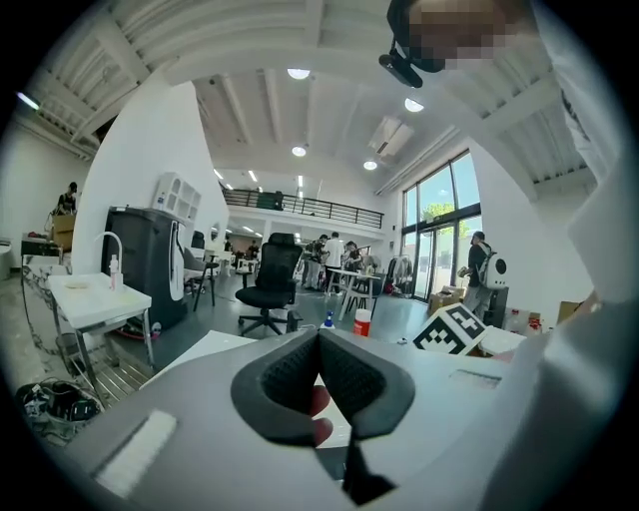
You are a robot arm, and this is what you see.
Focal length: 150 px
For point [287, 247] and point [252, 298], whose distance to the camera is larger? Use a full sentence. -> Of point [287, 247] and point [252, 298], the camera is farther from point [287, 247].
distance from point [429, 239] to point [368, 235]? No need to be exact. Use a full sentence. -> From point [429, 239] to point [368, 235] it is 2.5 m.
Range to point [391, 270]? No need to be exact. Use a full sentence. -> From the viewpoint of this photo, point [391, 270] is 5.2 m away.
Could you check which is nearer to the camera, point [449, 170] or point [368, 235]? Use a full sentence. -> Of point [449, 170] and point [368, 235], the lower depth value goes to point [449, 170].
